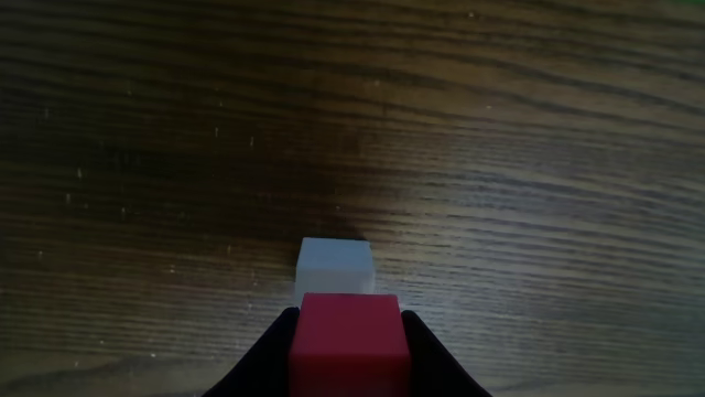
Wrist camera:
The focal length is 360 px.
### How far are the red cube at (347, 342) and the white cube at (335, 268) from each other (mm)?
About 41mm

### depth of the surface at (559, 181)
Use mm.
About 139mm

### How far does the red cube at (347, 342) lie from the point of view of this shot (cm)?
About 7.9cm

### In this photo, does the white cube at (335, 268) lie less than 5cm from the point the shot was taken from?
No

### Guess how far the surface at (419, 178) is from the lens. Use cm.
About 13.6cm

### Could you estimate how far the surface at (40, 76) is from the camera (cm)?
About 12.3cm

